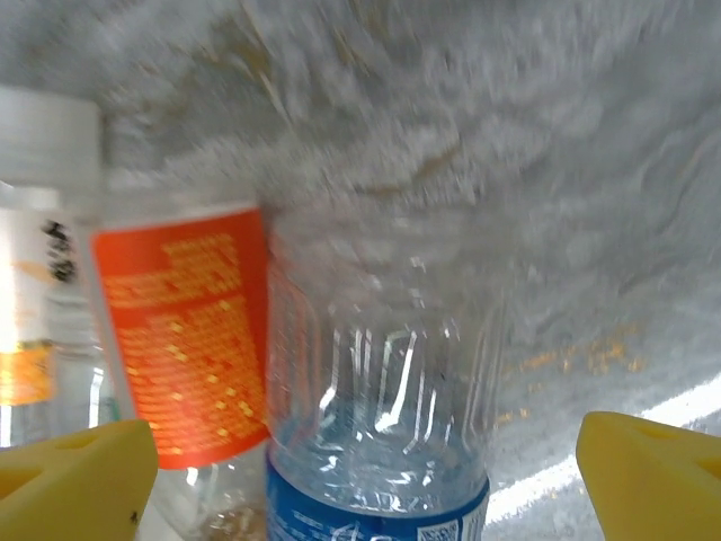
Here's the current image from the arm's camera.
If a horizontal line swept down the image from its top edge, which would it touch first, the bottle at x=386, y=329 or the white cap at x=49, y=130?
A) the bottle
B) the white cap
B) the white cap
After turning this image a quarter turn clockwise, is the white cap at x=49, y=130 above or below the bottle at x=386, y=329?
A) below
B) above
B) above
